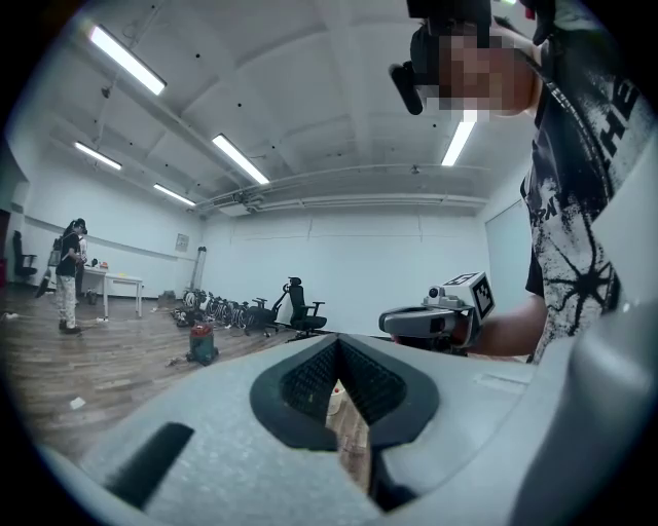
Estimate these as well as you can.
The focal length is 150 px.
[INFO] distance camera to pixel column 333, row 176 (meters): 3.00
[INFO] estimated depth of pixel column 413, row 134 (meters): 2.15
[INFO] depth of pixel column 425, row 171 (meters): 2.60
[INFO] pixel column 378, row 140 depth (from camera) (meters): 2.44
